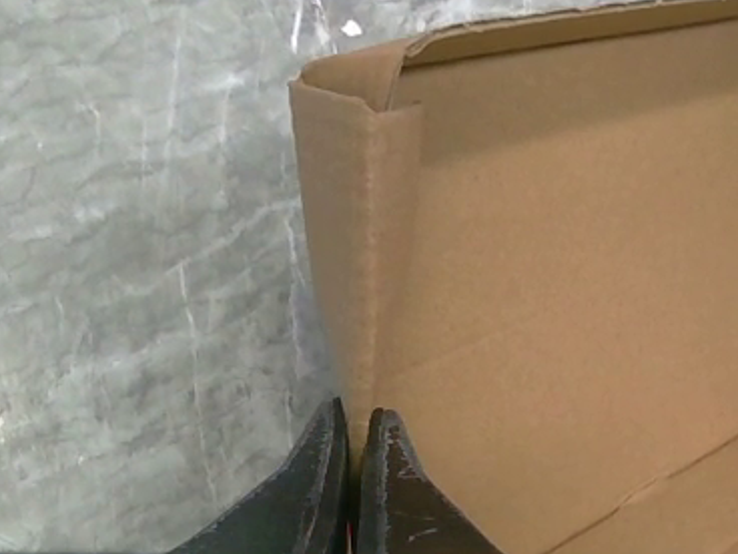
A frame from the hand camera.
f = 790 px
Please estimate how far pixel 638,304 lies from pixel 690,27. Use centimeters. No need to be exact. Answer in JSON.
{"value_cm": 7}
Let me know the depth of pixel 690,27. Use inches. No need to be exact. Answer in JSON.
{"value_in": 7}
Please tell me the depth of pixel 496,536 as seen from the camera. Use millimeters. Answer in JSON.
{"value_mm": 183}
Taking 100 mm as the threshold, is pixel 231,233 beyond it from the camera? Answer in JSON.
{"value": true}
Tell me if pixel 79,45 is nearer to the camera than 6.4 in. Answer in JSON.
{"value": false}
